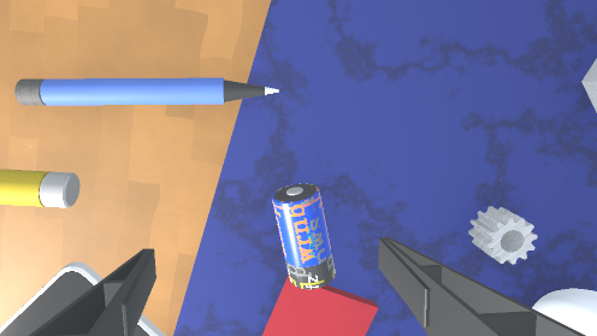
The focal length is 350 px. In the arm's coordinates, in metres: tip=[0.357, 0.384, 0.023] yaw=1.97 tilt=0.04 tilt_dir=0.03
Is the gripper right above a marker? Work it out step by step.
Marker: at (134, 92)
Spot straight below the gripper: (260, 205)
Offset right in the image: about -0.063 m
Offset up in the image: about 0.069 m
Image right, in the arm's axes = (cos(yaw), sin(yaw)) = (cos(1.97), sin(1.97)) = (-0.389, 0.921)
Image up, in the arm's axes = (-sin(yaw), cos(yaw)) = (-0.921, -0.389)
Move = offset right * image right + offset up * image up = -0.063 * (-0.389, 0.921) + 0.069 * (-0.921, -0.389) = (-0.039, -0.085) m
New position = tip + move = (0.357, 0.384) + (-0.039, -0.085) = (0.318, 0.299) m
Length of the move = sqrt((-0.039)^2 + (-0.085)^2) = 0.094 m
Lined up (within 0.02 m)? 0.094 >= 0.02, so no
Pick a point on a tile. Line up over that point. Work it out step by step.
Tile: at (316, 330)
Spot straight below the gripper: (260, 205)
Offset right in the image: about 0.030 m
Offset up in the image: about -0.078 m
Image right, in the arm's axes = (cos(yaw), sin(yaw)) = (cos(1.97), sin(1.97)) = (-0.389, 0.921)
Image up, in the arm's axes = (-sin(yaw), cos(yaw)) = (-0.921, -0.389)
Move = offset right * image right + offset up * image up = 0.030 * (-0.389, 0.921) + (-0.078) * (-0.921, -0.389) = (0.060, 0.058) m
New position = tip + move = (0.357, 0.384) + (0.060, 0.058) = (0.417, 0.442) m
Length of the move = sqrt(0.060^2 + 0.058^2) = 0.083 m
Lined up before moving (within 0.02 m)? 0.083 >= 0.02, so no
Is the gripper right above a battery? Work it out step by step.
Battery: at (304, 235)
Spot straight below the gripper: (260, 205)
Offset right in the image: about 0.020 m
Offset up in the image: about -0.006 m
Image right, in the arm's axes = (cos(yaw), sin(yaw)) = (cos(1.97), sin(1.97)) = (-0.389, 0.921)
Image up, in the arm's axes = (-sin(yaw), cos(yaw)) = (-0.921, -0.389)
Move = offset right * image right + offset up * image up = 0.020 * (-0.389, 0.921) + (-0.006) * (-0.921, -0.389) = (-0.002, 0.021) m
New position = tip + move = (0.357, 0.384) + (-0.002, 0.021) = (0.355, 0.405) m
Length of the move = sqrt((-0.002)^2 + 0.021^2) = 0.021 m
Lined up (within 0.02 m)? 0.021 >= 0.02, so no
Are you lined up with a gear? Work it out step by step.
Gear: at (494, 230)
Spot straight below the gripper: (260, 205)
Offset right in the image: about 0.128 m
Offset up in the image: about -0.014 m
Image right, in the arm's axes = (cos(yaw), sin(yaw)) = (cos(1.97), sin(1.97)) = (-0.389, 0.921)
Image up, in the arm's axes = (-sin(yaw), cos(yaw)) = (-0.921, -0.389)
Move = offset right * image right + offset up * image up = 0.128 * (-0.389, 0.921) + (-0.014) * (-0.921, -0.389) = (-0.037, 0.123) m
New position = tip + move = (0.357, 0.384) + (-0.037, 0.123) = (0.320, 0.507) m
Length of the move = sqrt((-0.037)^2 + 0.123^2) = 0.128 m
Lined up (within 0.02 m)? 0.128 >= 0.02, so no
